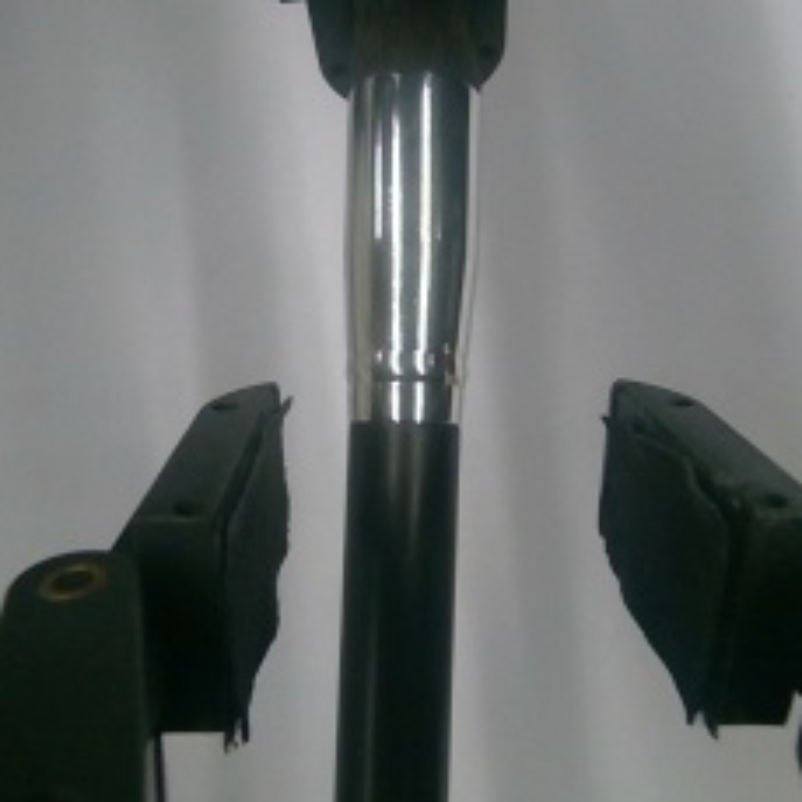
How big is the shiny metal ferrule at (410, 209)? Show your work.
Real span: about 4.8 cm
Endpoints: (405, 422), (414, 75)
Apparent span = sqrt((414 - 405)^2 + (422 - 75)^2) = 347 px
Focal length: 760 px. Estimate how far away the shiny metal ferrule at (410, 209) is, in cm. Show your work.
Depth = focal length * real span / apparent span = 760 * 4.8 / 347 = 10.5 cm
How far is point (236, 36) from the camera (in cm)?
22.5
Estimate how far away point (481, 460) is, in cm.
20.4
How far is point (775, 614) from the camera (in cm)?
7.2
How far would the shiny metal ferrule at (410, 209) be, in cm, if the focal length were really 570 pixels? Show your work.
Depth = focal length * real span / apparent span = 570 * 4.8 / 347 = 7.9 cm
